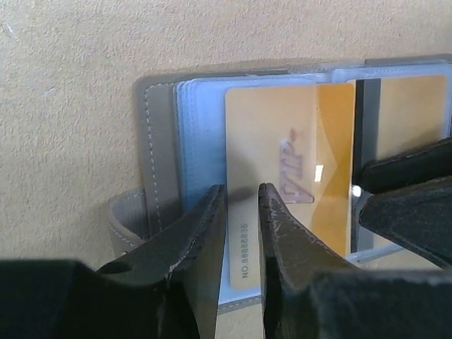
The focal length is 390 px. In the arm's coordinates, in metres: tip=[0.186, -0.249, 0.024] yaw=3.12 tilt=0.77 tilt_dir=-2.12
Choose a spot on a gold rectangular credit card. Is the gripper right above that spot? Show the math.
Gold rectangular credit card: pixel (290, 133)
Going straight down, the gripper lands at: (236, 188)
Offset right in the image: about 0.023 m
Offset up in the image: about 0.019 m
Image right, in the arm's axes = (cos(yaw), sin(yaw)) = (cos(3.12), sin(3.12)) = (-1.000, 0.022)
Image up, in the arm's axes = (-sin(yaw), cos(yaw)) = (-0.022, -1.000)
Move = offset right * image right + offset up * image up = 0.023 * (-1.000, 0.022) + 0.019 * (-0.022, -1.000) = (-0.023, -0.018) m
Target = tip + move = (0.186, -0.249) + (-0.023, -0.018) = (0.163, -0.267) m
Length of the move = sqrt((-0.023)^2 + (-0.018)^2) = 0.029 m
Lined up (within 0.02 m)? 0.029 >= 0.02, so no
